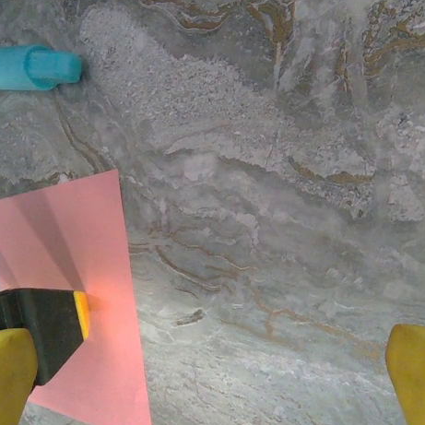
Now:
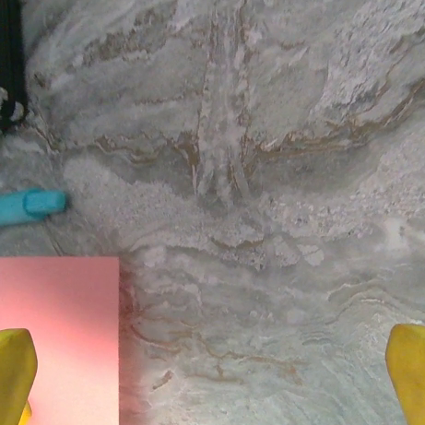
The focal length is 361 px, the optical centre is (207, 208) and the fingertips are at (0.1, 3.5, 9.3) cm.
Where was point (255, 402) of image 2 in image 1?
[311, 375]
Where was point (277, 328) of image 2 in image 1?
[365, 300]
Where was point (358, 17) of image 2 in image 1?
out of view
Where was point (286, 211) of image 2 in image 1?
[424, 140]
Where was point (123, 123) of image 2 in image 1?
out of view
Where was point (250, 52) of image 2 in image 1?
out of view
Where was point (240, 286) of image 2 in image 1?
[320, 232]
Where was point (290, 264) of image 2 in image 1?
[410, 219]
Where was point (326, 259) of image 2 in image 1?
out of view
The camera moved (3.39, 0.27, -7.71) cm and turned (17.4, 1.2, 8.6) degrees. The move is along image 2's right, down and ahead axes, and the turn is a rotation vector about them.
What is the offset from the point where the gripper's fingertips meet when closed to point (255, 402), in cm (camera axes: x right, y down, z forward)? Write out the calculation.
In image 1: (311, 375)
Lens distortion: small
With the camera's turn undone = (311, 375) rotated by (-17.4, -1.2, -8.6) degrees = (362, 510)
Parallax in y = 510 - 402 = 108 px
Pixels from centre = 510 - 208 = 302 px
Depth = (focal length * move down - pixels from centre * move ahead) / parallax = (361 * 0.27 - 302 * (-7.71)) / 108 = (97.47 - (-2328.42)) / 108 = 2425.89 / 108 = 22.5 cm
Right of the camera = (x - centre x) * depth / focal length = (255 - 207) * 22.5 / 361 = 3.0 cm
Down from the camera = (y - centre y) * depth / focal length = (402 - 208) * 22.5 / 361 = 12.1 cm
From the fingertips = (right, down, depth) - fingertips = (3.0, 12.1, 22.5) - (0.1, 3.5, 9.3) = (2.9, 8.6, 13.2) cm
Would the fingertips close on that exact spot? no
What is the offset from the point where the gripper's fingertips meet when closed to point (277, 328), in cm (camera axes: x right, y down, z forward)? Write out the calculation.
In image 1: (365, 300)
Lens distortion: small
With the camera's turn undone = (365, 300) rotated by (-17.4, -1.2, -8.6) degrees = (397, 400)
Parallax in x = 397 - 277 = 120 px
Pixels from centre = 397 - 207 = 190 px
Depth = (focal length * move right - pixels from centre * move ahead) / parallax = (361 * 3.39 - 190 * (-7.71)) / 120 = (1223.79 - (-1464.9)) / 120 = 2688.69 / 120 = 22.4 cm
Right of the camera = (x - centre x) * depth / focal length = (277 - 207) * 22.4 / 361 = 4.3 cm
Down from the camera = (y - centre y) * depth / focal length = (328 - 208) * 22.4 / 361 = 7.4 cm
From the fingertips = (right, down, depth) - fingertips = (4.3, 7.4, 22.4) - (0.1, 3.5, 9.3) = (4.2, 3.9, 13.1) cm
Would the fingertips close on that exact spot? no
